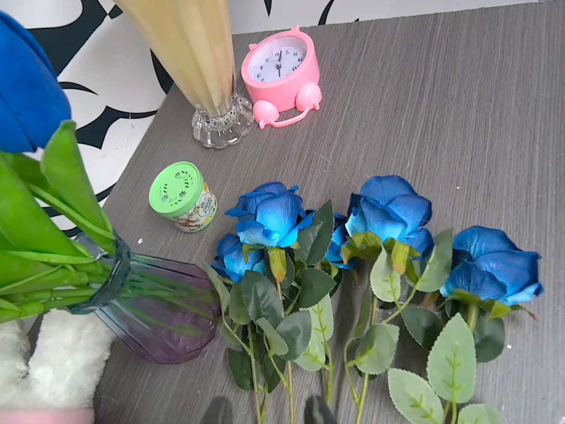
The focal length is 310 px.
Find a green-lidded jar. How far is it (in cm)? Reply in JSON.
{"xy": [181, 196], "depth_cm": 35.5}
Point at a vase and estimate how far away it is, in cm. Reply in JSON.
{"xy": [157, 301], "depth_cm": 24.4}
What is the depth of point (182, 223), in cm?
36.7
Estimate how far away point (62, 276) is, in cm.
17.1
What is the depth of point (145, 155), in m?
0.49
